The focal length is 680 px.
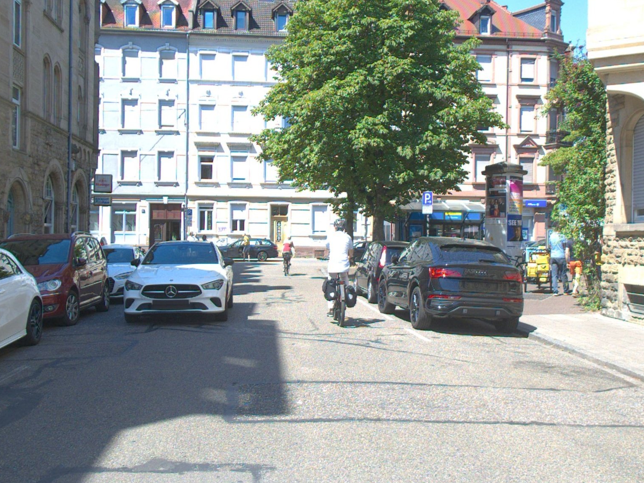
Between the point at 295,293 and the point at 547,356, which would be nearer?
the point at 547,356

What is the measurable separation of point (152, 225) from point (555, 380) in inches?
1764

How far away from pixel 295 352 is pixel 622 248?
7.86 m

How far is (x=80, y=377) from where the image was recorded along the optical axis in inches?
297

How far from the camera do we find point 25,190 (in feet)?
74.7

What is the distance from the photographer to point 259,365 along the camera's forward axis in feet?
26.3

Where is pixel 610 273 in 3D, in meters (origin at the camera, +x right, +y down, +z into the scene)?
(5.88, 0.62, 13.90)

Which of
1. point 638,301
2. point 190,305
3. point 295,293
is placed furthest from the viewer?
point 295,293

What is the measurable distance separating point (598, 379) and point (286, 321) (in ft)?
19.4

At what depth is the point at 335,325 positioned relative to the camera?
1213cm

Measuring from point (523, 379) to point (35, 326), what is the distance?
686cm

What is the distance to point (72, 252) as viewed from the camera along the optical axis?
492 inches

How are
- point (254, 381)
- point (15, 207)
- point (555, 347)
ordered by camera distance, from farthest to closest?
point (15, 207)
point (555, 347)
point (254, 381)

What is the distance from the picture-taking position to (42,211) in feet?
79.5

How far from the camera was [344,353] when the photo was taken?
888cm

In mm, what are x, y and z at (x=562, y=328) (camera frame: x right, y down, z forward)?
(4264, 1478, 12099)

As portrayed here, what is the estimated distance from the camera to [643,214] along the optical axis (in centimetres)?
1326

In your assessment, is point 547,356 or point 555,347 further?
point 555,347

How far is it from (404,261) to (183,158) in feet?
126

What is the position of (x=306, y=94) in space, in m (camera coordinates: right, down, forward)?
(-0.53, -4.85, 23.62)

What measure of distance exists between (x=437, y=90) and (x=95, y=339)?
14.6 metres

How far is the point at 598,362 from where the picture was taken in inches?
370

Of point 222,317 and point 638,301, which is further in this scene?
point 638,301
